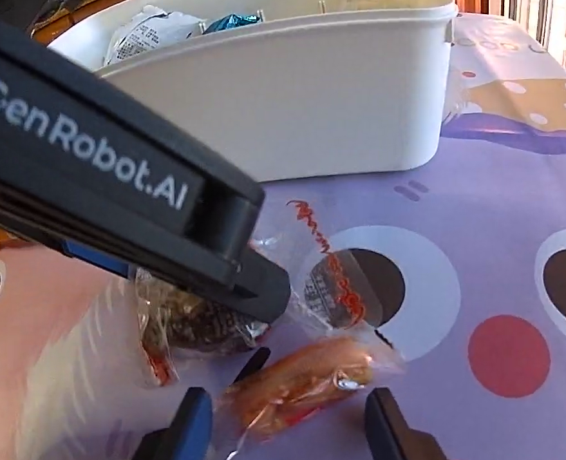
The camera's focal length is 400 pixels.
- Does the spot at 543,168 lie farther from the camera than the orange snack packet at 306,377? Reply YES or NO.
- YES.
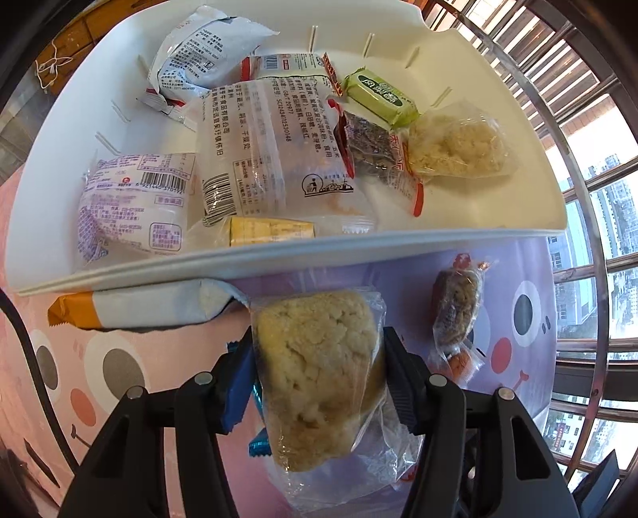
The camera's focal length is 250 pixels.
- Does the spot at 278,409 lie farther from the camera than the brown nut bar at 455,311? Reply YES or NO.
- NO.
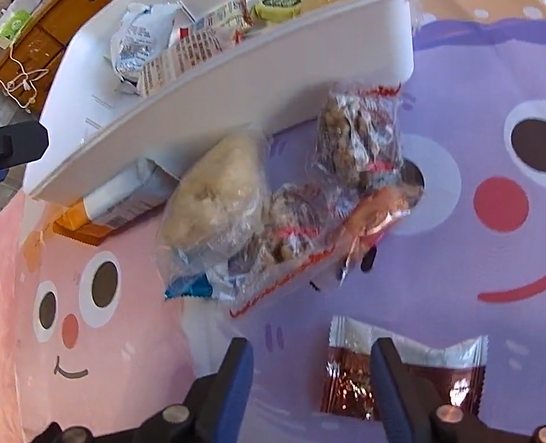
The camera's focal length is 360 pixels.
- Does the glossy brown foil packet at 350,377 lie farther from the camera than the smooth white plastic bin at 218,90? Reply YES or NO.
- NO.
